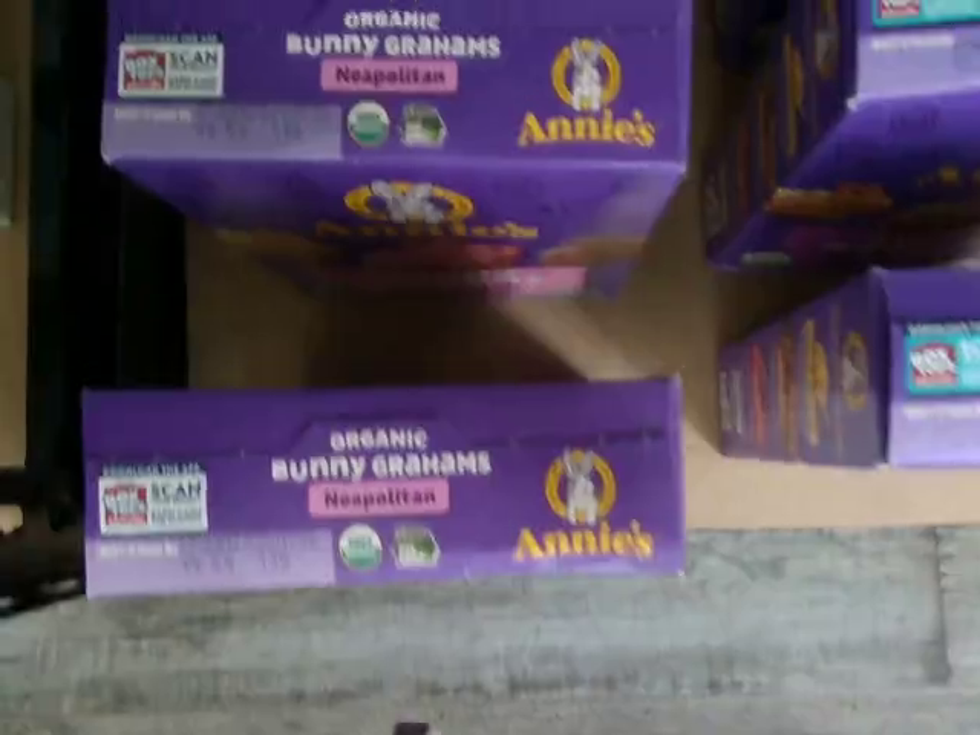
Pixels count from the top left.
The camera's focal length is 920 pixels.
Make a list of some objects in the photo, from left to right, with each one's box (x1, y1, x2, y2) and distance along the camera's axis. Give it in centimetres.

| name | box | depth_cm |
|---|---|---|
| purple cracker box | [84, 378, 684, 597] | 20.9 |
| purple cracker box | [103, 0, 692, 292] | 21.2 |
| purple cracker box | [703, 0, 980, 266] | 22.6 |
| purple cracker box | [720, 268, 980, 467] | 20.8 |

